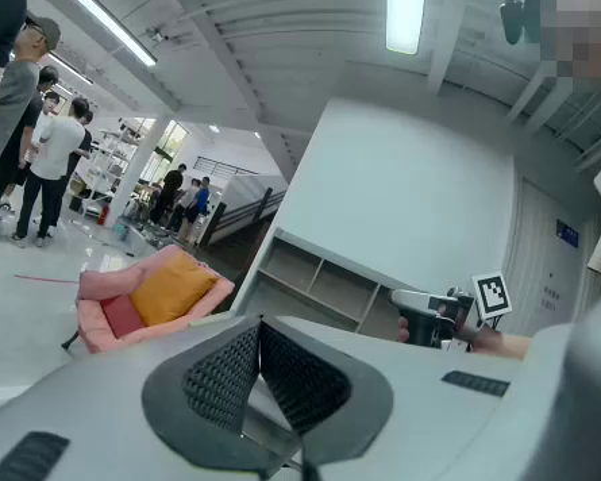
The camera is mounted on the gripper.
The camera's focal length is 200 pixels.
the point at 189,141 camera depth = 4.86 m
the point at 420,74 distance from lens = 1.29 m
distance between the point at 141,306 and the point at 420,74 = 2.61 m
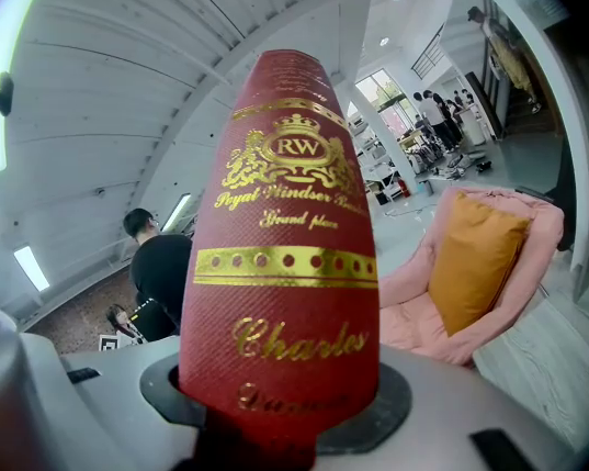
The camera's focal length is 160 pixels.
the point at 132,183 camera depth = 1.72 m
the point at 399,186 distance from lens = 3.43 m
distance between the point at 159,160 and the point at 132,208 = 1.13 m
